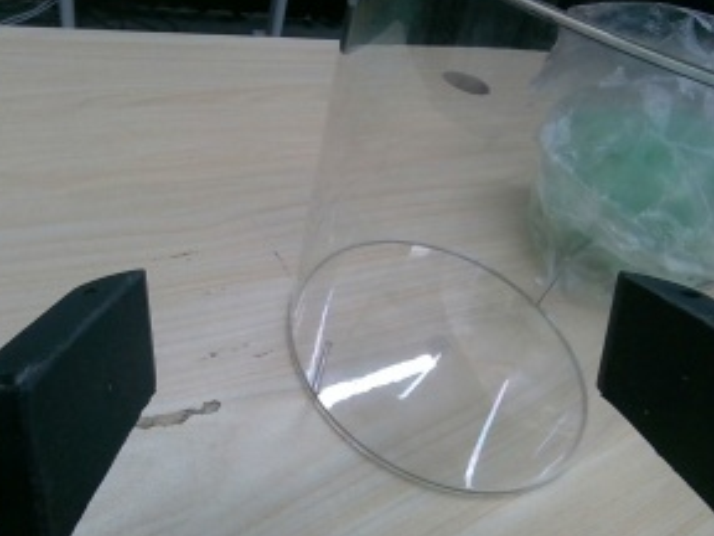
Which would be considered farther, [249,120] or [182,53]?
[182,53]

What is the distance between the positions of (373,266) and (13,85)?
29.0 cm

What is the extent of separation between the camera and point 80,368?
68mm

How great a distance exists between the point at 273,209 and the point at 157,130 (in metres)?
0.095

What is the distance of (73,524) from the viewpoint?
0.218ft

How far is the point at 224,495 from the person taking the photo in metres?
0.176

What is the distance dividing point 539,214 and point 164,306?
0.535ft

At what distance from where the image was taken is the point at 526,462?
0.700ft

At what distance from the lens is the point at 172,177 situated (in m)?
0.290

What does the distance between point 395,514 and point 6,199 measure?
0.221 meters

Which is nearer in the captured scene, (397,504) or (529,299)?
(529,299)

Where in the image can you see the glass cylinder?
(425, 271)

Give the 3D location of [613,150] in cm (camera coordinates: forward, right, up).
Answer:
(10.5, 4.9, 2.3)

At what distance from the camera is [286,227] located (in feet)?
0.934

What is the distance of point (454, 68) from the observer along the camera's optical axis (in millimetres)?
110

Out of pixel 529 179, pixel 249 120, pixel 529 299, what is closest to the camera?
pixel 529 179

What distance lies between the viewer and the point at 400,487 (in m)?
0.196

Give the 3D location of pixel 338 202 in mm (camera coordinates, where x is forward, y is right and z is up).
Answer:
(152, -6, 19)
